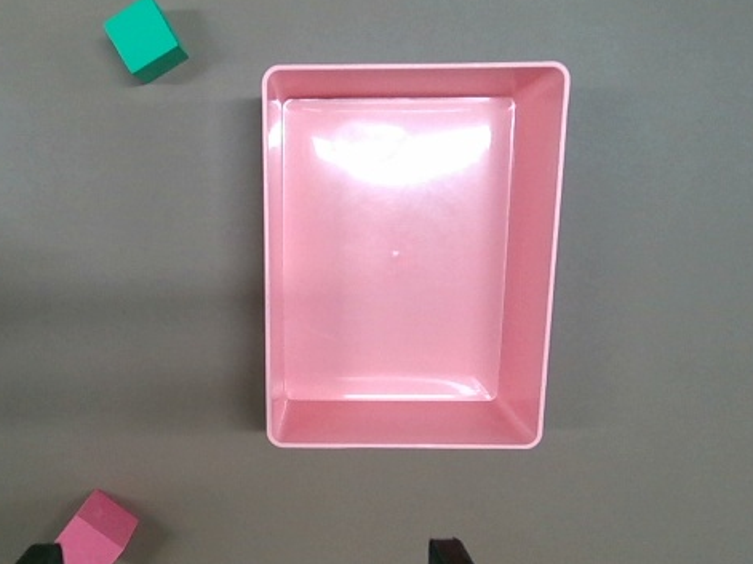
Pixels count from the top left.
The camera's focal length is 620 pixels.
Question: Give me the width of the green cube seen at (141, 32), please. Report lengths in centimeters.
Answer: 5.0cm

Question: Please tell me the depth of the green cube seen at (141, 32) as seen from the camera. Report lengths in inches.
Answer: 20.8in

